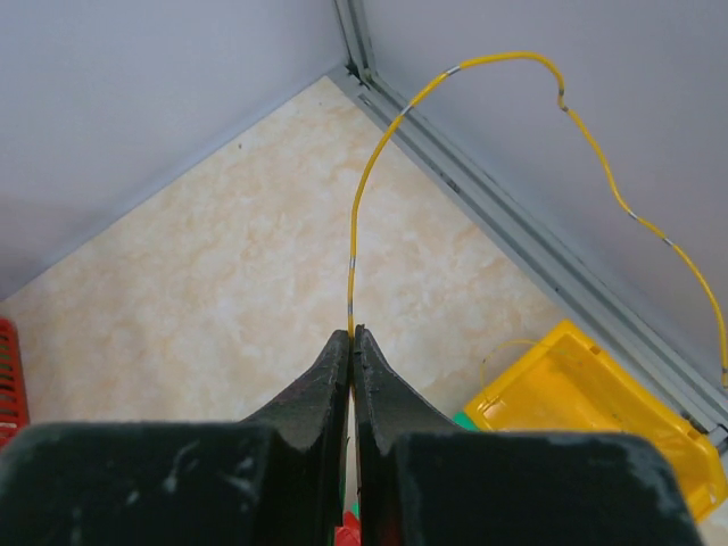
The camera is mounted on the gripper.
Q: distance between the spot at <212, 357> and the spot at <306, 114>? Measure in cm.
36 centimeters
Out of the spot at <306, 114> and the spot at <60, 93>, which is closer in?
the spot at <60, 93>
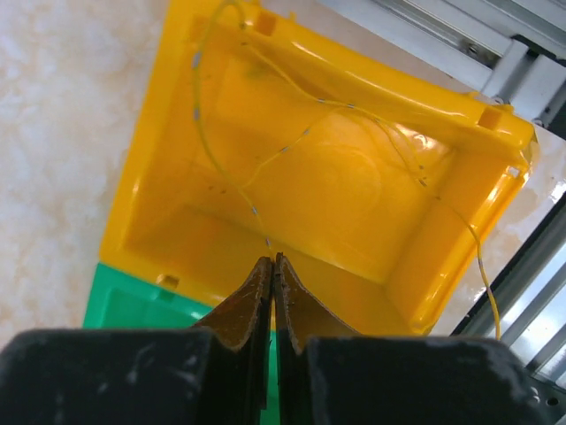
Q: distance between the spot at <270, 275> and the spot at <24, 245>? Measure in cm.
22 centimeters
Out of the spot at <270, 275> and the spot at <195, 150>, which is closer in?
the spot at <270, 275>
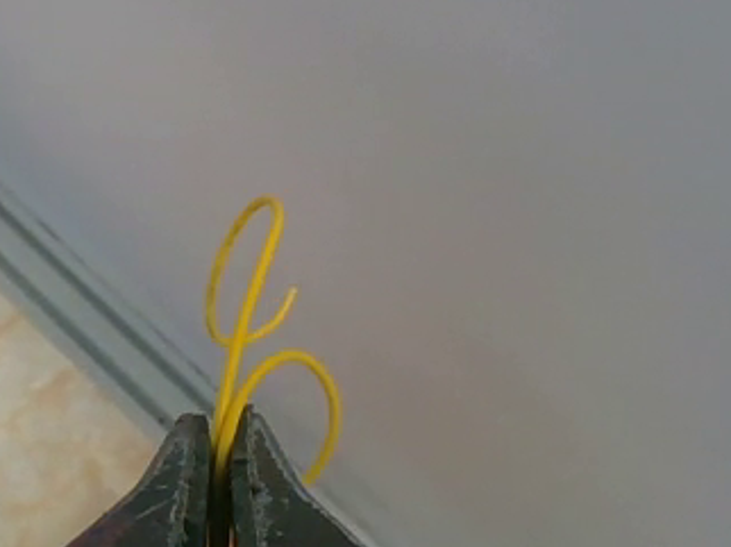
Q: distance between the spot at <41, 110> and the spot at <316, 402>? Measure in cm.
25 centimeters
Out of the spot at <652, 64> and the spot at <98, 262>, which is closer in?
the spot at <652, 64>
